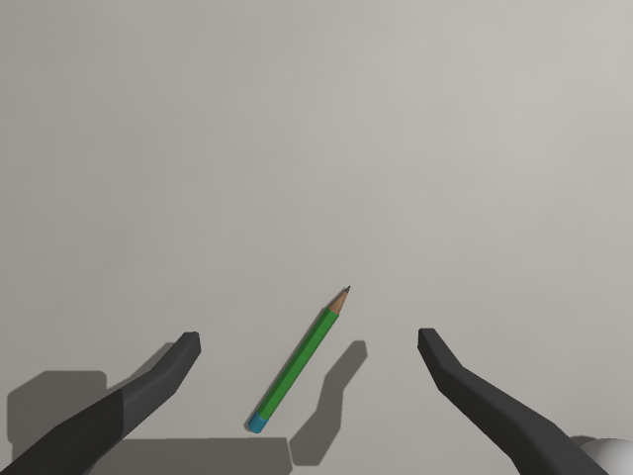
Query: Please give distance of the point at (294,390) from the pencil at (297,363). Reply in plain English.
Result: The distance separating the point at (294,390) and the pencil at (297,363) is roughly 2.3 cm.
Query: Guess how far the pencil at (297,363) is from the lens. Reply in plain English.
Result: The camera is separated from the pencil at (297,363) by 19.1 cm.
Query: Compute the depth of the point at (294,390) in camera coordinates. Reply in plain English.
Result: The distance from the camera to the point at (294,390) comes out to 20.1 cm.
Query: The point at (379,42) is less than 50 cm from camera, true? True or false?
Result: True
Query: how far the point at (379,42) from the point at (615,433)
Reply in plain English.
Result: The point at (379,42) and the point at (615,433) are 29.4 cm apart.
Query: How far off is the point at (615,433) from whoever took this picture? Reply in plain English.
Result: Relative to the camera, the point at (615,433) sits at a depth of 20.6 cm.
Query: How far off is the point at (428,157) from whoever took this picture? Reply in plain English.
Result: From the viewpoint of this photo, the point at (428,157) is 19.7 cm away.
